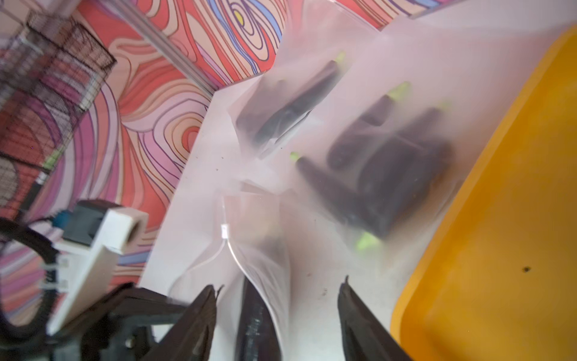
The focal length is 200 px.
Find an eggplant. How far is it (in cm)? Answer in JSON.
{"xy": [313, 92], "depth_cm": 40.9}
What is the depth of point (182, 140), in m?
0.68
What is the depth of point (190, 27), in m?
0.56
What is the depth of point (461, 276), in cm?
20.9
